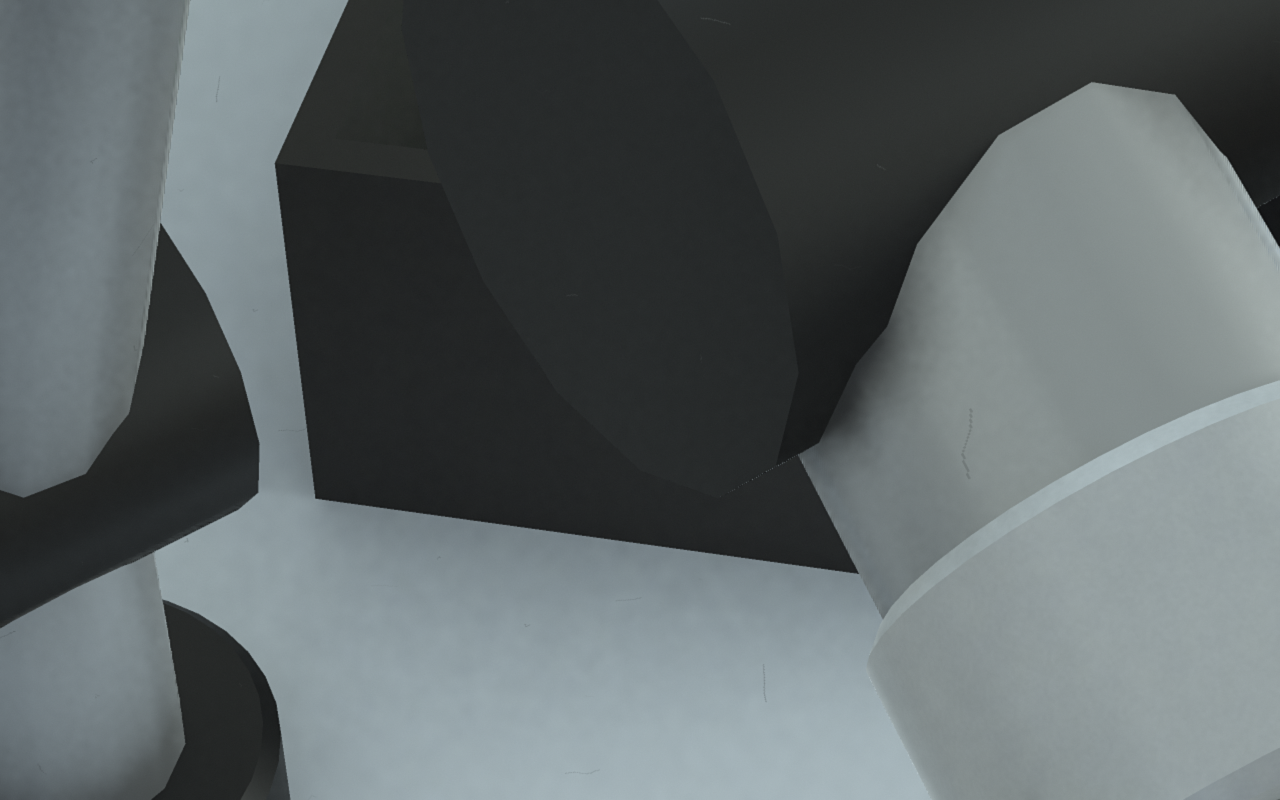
Prompt: What's the distance to the spot at pixel (1166, 392) from the camera position (m)? Number only.
Response: 0.375

Prompt: Give me the direct distance from the spot at pixel (747, 495) to the spot at pixel (221, 530). Measure in m. Number only.
Response: 0.146

Prompt: Estimate how far the spot at pixel (1030, 769) lies from the spot at pixel (12, 106) in the physical scene. Measure in m. Number only.
Response: 0.261

Prompt: Out of the spot at pixel (747, 495) and the spot at pixel (12, 106), which is closer in?
Response: spot at pixel (12, 106)

Prompt: distance from camera to the spot at pixel (523, 115) (m)? Number only.
Response: 0.412

Prompt: Please report the distance between the lens and the spot at pixel (221, 530). Measure in m. Number only.
Response: 0.900

Prompt: Find the real distance, not the image one, between the spot at pixel (523, 115) and the spot at pixel (919, 787). Measure in m. Number only.
Response: 0.447

